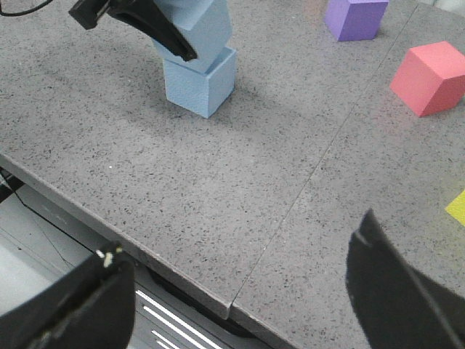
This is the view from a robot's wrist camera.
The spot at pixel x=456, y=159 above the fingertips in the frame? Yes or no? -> yes
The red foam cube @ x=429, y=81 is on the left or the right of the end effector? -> right
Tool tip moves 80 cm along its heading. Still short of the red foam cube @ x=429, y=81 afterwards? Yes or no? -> no
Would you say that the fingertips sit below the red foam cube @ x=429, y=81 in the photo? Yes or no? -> yes
